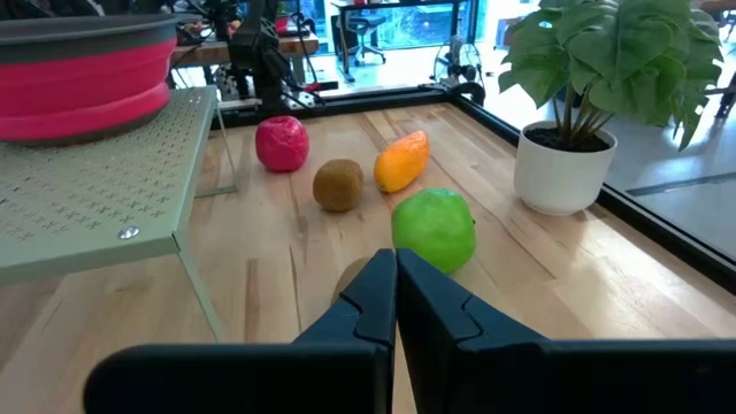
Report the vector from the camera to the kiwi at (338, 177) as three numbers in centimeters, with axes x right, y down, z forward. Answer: (-3.0, -3.0, 42.1)
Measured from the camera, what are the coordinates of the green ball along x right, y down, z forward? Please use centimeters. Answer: (5.6, 1.7, 30.9)
